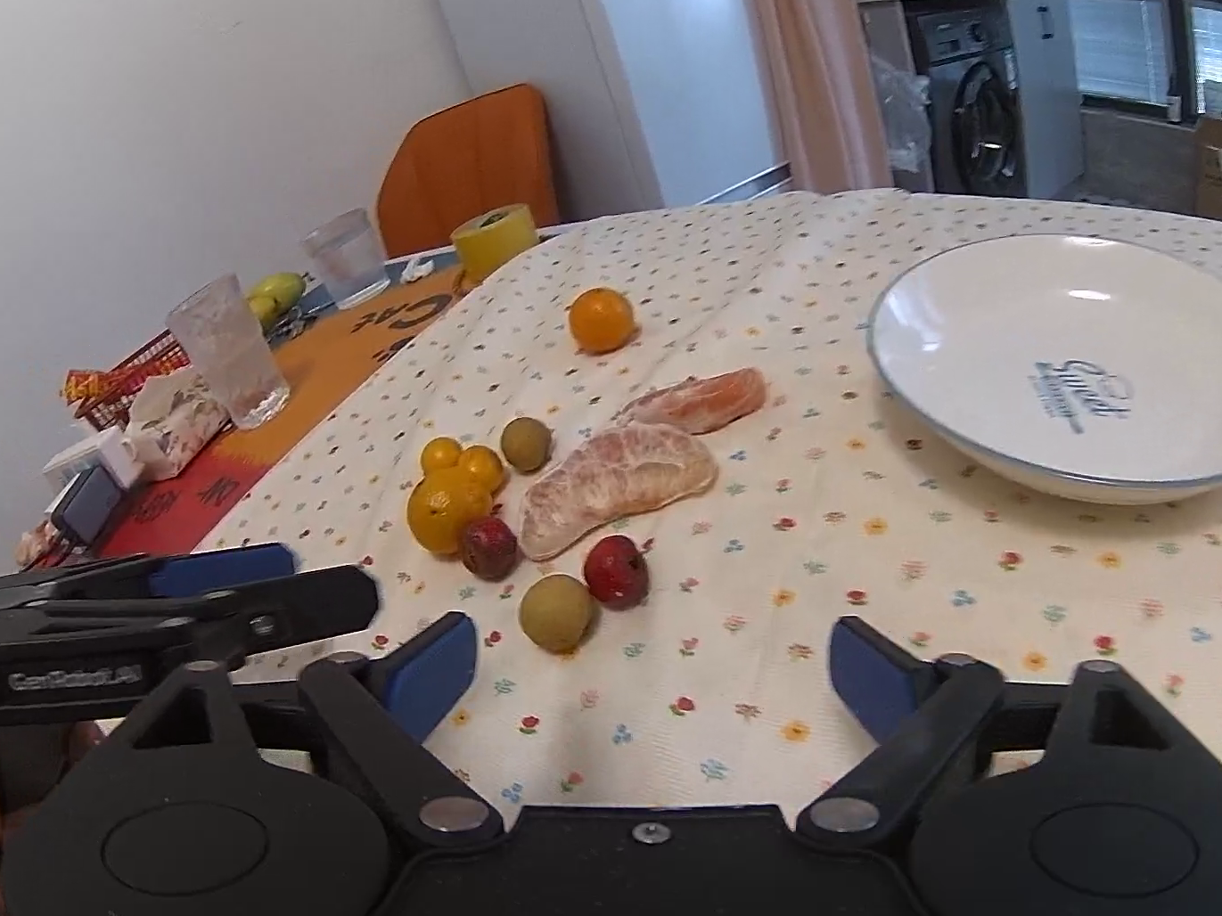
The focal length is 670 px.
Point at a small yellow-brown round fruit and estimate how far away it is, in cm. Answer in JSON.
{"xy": [554, 613], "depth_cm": 22.8}
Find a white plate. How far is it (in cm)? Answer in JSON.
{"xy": [1104, 372], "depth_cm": 25.8}
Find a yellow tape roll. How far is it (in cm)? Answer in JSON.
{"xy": [486, 243], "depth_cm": 58.7}
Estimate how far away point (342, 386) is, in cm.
51.0
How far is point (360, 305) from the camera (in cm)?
69.4
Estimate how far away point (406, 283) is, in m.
0.69
